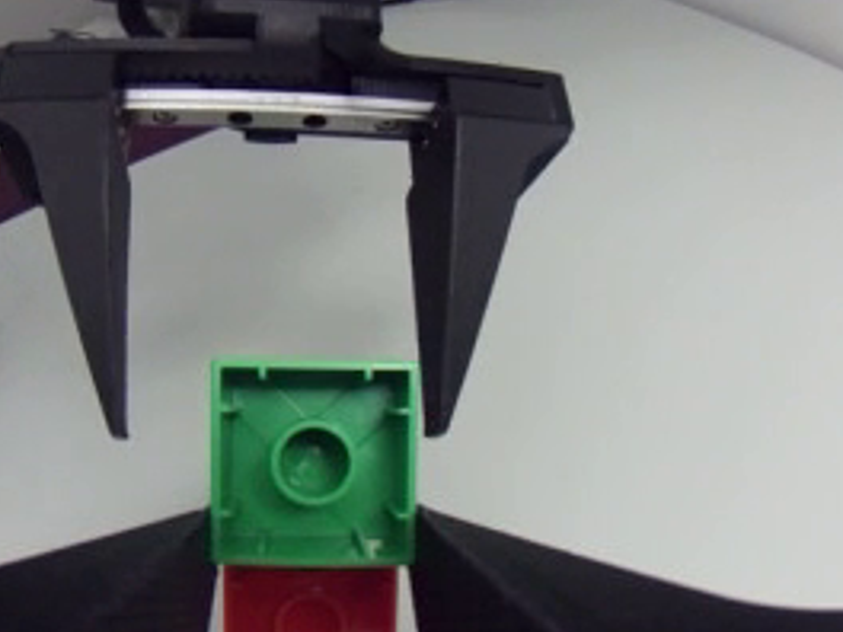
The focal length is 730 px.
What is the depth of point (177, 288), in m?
0.533
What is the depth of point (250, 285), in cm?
51.3
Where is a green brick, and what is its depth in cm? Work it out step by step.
Location: (311, 419)
Opposite edges: (309, 566), (315, 362)
Size in pixels = √((315 - 309)² + (566 - 362)²) = 204 px
True size ≈ 3.2 cm
Distance from the camera = focal length · true size / size in pixels = 730 · 3.2 / 204 = 11.5 cm
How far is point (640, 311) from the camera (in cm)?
40.4
